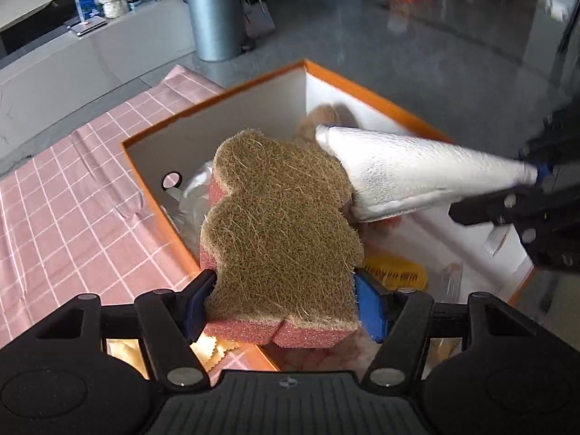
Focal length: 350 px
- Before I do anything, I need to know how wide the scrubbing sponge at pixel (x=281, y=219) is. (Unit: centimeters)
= 6.6
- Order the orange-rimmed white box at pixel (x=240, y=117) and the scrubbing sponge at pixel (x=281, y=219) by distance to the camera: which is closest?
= scrubbing sponge
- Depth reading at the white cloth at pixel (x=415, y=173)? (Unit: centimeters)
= 17.2
